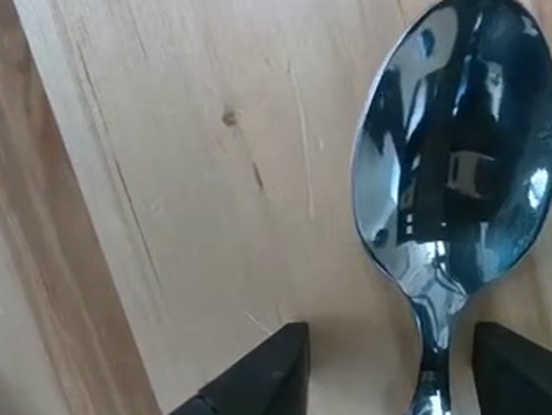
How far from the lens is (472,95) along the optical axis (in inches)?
3.27

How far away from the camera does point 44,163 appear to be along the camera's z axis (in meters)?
0.103

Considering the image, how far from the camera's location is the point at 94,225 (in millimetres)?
104

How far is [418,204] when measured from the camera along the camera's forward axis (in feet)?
0.290

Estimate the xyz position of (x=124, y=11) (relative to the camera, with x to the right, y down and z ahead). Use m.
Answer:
(-0.024, -0.032, 0.099)

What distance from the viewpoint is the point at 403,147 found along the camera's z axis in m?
0.088

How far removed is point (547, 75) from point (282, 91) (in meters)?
0.042

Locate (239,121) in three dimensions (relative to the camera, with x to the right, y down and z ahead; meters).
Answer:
(-0.006, -0.014, 0.099)

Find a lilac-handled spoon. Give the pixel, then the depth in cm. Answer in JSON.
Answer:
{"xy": [455, 231], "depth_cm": 8.8}

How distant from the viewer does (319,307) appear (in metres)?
0.101

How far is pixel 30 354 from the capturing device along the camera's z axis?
0.108 metres

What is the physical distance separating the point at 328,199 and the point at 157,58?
3.7 centimetres

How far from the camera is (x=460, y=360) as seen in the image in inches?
3.94

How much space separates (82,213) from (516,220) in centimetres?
7.4

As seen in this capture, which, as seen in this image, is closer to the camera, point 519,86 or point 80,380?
point 519,86

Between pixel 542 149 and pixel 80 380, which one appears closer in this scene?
pixel 542 149

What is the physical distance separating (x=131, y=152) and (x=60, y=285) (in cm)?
2.8
